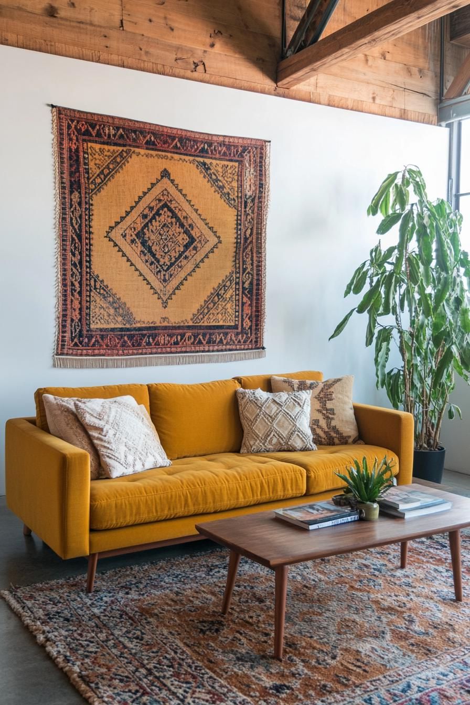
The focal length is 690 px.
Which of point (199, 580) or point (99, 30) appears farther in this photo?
point (99, 30)

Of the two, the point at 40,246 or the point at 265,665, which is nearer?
the point at 265,665

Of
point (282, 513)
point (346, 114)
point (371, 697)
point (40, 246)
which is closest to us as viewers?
point (371, 697)

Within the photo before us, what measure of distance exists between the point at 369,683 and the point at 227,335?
9.37ft

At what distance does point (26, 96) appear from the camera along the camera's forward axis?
3.94 m

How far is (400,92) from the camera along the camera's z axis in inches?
216

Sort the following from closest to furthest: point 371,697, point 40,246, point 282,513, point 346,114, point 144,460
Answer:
point 371,697 < point 282,513 < point 144,460 < point 40,246 < point 346,114

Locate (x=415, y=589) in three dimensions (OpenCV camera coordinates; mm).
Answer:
(750, 983, 2875)

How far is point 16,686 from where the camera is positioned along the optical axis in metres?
2.12

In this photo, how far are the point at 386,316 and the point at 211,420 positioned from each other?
2240 millimetres

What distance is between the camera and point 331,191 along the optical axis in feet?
16.9

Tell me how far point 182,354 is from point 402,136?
2.58 meters

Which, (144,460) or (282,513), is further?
(144,460)

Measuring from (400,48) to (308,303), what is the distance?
2206 millimetres

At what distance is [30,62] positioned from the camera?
393 cm

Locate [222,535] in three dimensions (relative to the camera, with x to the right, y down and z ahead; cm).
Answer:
(-5, 65, 247)

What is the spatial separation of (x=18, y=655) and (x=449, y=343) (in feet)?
11.0

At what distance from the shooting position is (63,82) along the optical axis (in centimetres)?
403

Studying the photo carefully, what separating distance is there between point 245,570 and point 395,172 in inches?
116

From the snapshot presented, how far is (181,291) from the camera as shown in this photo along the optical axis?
177 inches

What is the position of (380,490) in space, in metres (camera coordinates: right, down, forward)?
(0.58, 0.55, 2.76)

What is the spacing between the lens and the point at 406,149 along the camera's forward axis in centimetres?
551

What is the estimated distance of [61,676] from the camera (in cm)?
218
